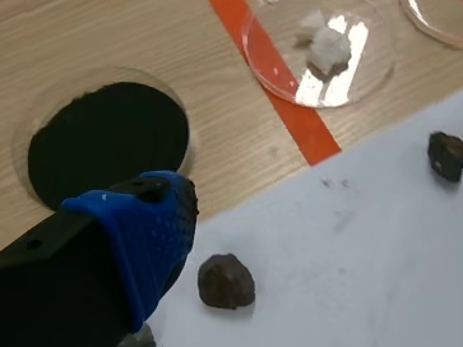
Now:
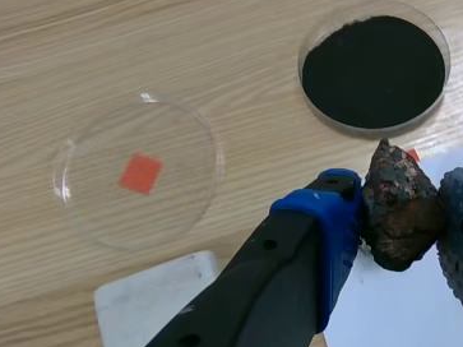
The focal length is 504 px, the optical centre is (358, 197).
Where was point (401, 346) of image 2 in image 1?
out of view
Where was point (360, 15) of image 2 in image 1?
[91, 86]
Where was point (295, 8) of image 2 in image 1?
[14, 86]
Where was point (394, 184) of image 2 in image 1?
moved
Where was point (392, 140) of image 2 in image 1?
hidden
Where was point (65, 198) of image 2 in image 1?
out of view
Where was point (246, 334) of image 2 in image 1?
on the gripper
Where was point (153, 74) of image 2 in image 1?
out of view
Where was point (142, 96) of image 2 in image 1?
out of view
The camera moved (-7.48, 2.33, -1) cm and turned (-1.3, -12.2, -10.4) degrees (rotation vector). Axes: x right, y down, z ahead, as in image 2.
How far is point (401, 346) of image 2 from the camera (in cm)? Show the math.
In image 1: out of view, so can't triangulate
Estimated depth ≈ 24.7 cm
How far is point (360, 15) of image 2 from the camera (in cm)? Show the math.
In image 1: (91, 86)
Lens distortion: small
With the camera's turn undone = (91, 86) rotated by (1.3, 12.2, 10.4) degrees = (237, 49)
Shift in x = 237 − 360 = -123 px
Pixels from centre = 237 − 358 = -121 px
Depth = (focal length × move right − pixels from centre × move ahead) / shift = (504 × (-7.48) − (-121) × (-1)) / (-123) = (-3769.92 − 121) / (-123) = -3890.92 / (-123) = 31.6 cm
